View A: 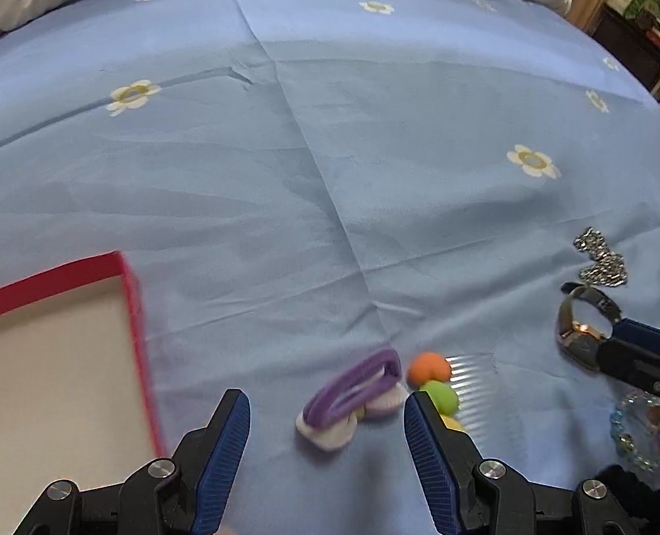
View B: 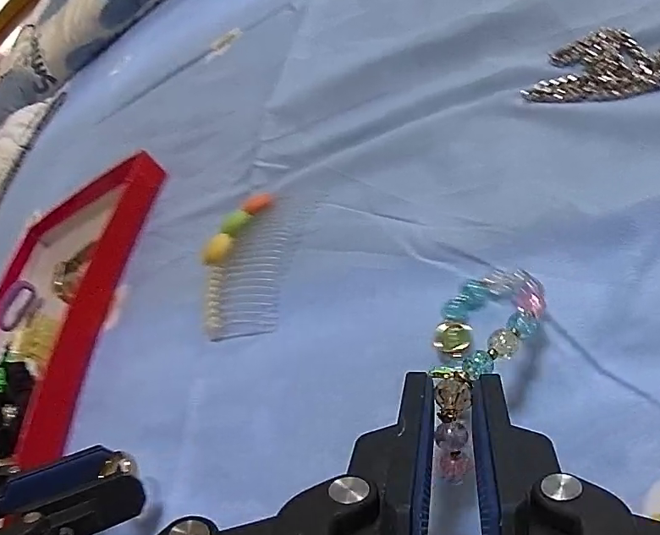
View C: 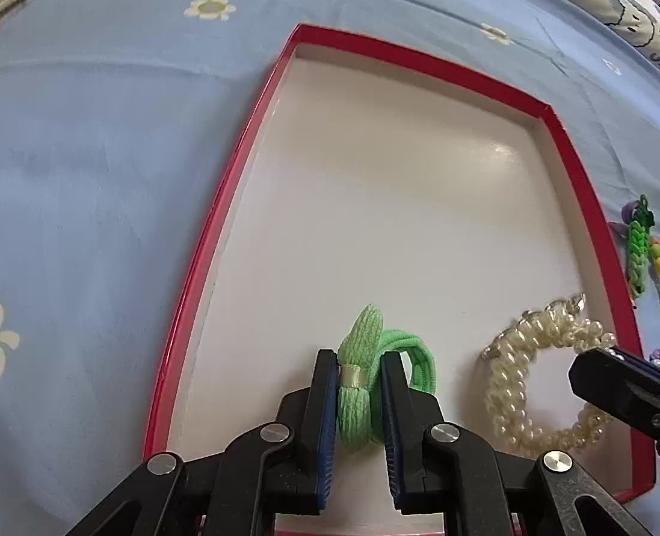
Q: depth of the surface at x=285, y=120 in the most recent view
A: The surface at x=285, y=120 in the most recent view sits about 0.20 m away.
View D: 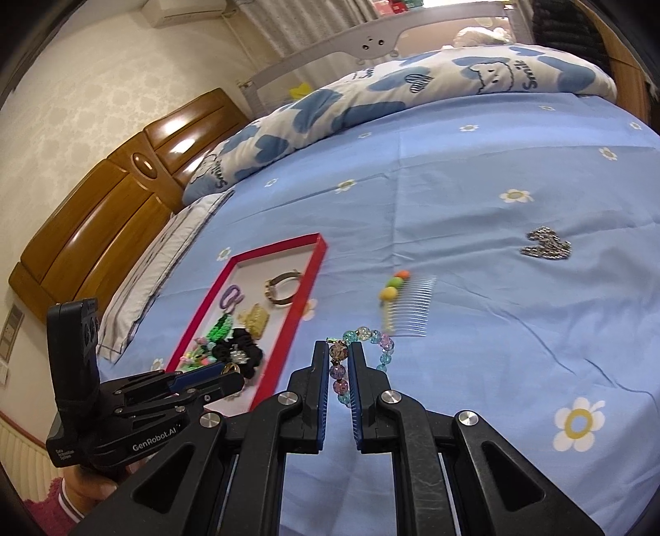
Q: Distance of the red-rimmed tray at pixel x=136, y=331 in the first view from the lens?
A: Approximately 0.13 m.
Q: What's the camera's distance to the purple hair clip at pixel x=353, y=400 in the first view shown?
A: Approximately 0.14 m.
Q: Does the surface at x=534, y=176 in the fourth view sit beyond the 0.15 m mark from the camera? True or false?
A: True.
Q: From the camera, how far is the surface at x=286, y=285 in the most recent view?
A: About 0.38 m from the camera.
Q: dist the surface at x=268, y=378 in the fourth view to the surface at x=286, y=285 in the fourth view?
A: Just about 0.16 m.
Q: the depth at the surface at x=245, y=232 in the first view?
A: Close to 0.19 m.
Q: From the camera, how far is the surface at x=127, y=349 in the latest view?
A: 0.51 m or so.
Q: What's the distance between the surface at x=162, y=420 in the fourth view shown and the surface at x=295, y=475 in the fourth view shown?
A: I get 0.13 m.
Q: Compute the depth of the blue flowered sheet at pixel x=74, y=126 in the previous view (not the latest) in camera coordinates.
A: Roughly 0.17 m from the viewpoint.
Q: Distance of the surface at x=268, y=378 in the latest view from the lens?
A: 0.25 m from the camera.
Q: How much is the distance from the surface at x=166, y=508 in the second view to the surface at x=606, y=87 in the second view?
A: Roughly 0.26 m in a straight line.
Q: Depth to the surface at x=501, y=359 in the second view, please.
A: The camera is 0.15 m from the surface at x=501, y=359 in the second view.
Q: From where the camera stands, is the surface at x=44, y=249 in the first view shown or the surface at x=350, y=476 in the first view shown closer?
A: The surface at x=350, y=476 in the first view shown.
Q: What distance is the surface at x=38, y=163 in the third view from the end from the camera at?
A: Roughly 0.72 m from the viewpoint.
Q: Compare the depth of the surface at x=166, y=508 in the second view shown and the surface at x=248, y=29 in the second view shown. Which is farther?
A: Farther: the surface at x=248, y=29 in the second view shown
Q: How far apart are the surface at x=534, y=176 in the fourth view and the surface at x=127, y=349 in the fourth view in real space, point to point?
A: Straight line: 0.98 m.
